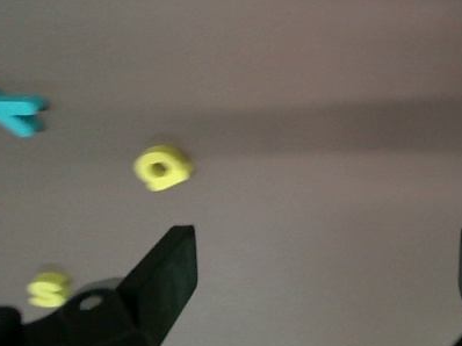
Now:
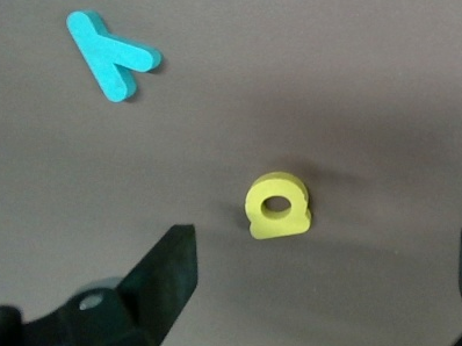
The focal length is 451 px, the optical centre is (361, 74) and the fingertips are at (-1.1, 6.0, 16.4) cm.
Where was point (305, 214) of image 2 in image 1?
[184, 168]
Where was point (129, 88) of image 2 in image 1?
[34, 125]
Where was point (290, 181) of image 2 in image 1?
[163, 151]
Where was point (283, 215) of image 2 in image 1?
[167, 173]
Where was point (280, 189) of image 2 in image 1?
[159, 158]
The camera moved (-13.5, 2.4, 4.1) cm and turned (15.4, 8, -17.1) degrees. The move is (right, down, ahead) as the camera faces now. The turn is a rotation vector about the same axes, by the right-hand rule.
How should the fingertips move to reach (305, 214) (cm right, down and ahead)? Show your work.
Match in image 1: (184, 168)
Lens distortion: small
Corrected for the turn = (184, 168) rotated by (-15.4, -8, 17.1) degrees = (44, 237)
Shift in x = 44 − 305 = -261 px
Pixels from centre = 44 − 361 = -317 px
Depth = (focal length × move right − pixels from centre × move ahead) / shift = (451 × (-13.5) − (-317) × 4.1) / (-261) = (-6088.5 − (-1299.7)) / (-261) = -4788.8 / (-261) = 18.3 cm
Right of the camera = (x − centre x) × depth / focal length = (305 − 361) × 18.3 / 451 = -2.3 cm
Down from the camera = (y − centre y) × depth / focal length = (214 − 74) × 18.3 / 451 = 5.7 cm
From the fingertips = (right, down, depth) − fingertips = (-2.3, 5.7, 18.3) − (-1.1, 6.0, 16.4) = (-1.2, -0.3, 1.9) cm
If I closed now, would that point be between the fingertips? no
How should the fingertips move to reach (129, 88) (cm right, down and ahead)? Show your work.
Match in image 1: (34, 125)
Lens distortion: small
Corrected for the turn = (34, 125) rotated by (-15.4, -8, 17.1) degrees = (-110, 138)
Shift in x = -110 − 129 = -239 px
Pixels from centre = -110 − 361 = -471 px
Depth = (focal length × move right − pixels from centre × move ahead) / shift = (451 × (-13.5) − (-471) × 4.1) / (-239) = (-6088.5 − (-1931.1)) / (-239) = -4157.4 / (-239) = 17.4 cm
Right of the camera = (x − centre x) × depth / focal length = (129 − 361) × 17.4 / 451 = -9.0 cm
Down from the camera = (y − centre y) × depth / focal length = (88 − 74) × 17.4 / 451 = 0.5 cm
From the fingertips = (right, down, depth) − fingertips = (-9.0, 0.5, 17.4) − (-1.1, 6.0, 16.4) = (-7.9, -5.5, 1.0) cm
If I closed now, would that point be between the fingertips? no
